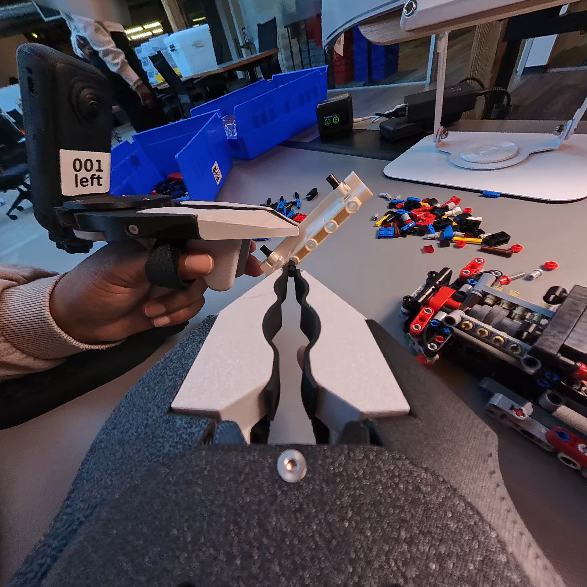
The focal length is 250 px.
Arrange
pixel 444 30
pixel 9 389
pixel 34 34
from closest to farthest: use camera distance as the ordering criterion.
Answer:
1. pixel 9 389
2. pixel 444 30
3. pixel 34 34

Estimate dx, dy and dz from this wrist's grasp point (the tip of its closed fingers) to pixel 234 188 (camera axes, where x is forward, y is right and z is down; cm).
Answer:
(32.6, -11.4, -19.0)

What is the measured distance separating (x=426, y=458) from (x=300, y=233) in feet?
0.449

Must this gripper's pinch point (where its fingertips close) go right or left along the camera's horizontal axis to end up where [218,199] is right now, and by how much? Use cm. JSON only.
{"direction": "left", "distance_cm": 14.1}

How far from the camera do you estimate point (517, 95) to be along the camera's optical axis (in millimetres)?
2202

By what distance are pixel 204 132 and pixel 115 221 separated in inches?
14.39

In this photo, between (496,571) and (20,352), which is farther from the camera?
(20,352)

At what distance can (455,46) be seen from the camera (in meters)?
3.592

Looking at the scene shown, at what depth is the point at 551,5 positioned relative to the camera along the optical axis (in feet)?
0.673

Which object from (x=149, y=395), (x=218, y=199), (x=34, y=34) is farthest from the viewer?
(x=34, y=34)

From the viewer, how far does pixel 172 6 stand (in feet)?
12.692

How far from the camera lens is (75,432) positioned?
0.201m

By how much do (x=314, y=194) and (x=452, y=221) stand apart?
7.62 inches

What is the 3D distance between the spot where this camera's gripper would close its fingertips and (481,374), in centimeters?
13.6

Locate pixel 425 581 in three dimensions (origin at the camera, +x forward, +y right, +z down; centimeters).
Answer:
(3.7, 2.0, 4.3)

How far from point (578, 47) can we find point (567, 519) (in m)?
4.396

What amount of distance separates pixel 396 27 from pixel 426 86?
3.811 metres

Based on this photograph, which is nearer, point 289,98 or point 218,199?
point 218,199

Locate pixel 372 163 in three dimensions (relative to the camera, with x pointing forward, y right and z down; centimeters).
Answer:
(41.0, 13.2, -21.7)

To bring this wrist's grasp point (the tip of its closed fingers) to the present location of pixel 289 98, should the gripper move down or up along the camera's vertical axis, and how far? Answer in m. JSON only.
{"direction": "up", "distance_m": 0.423}

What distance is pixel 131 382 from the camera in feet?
0.733

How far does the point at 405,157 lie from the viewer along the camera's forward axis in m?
0.386

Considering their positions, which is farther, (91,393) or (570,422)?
(91,393)

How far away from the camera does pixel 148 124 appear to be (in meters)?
1.723

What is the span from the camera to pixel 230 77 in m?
3.188

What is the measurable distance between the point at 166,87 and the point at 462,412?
206.43 inches

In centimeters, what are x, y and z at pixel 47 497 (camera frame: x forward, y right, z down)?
(17.2, -17.2, 14.3)
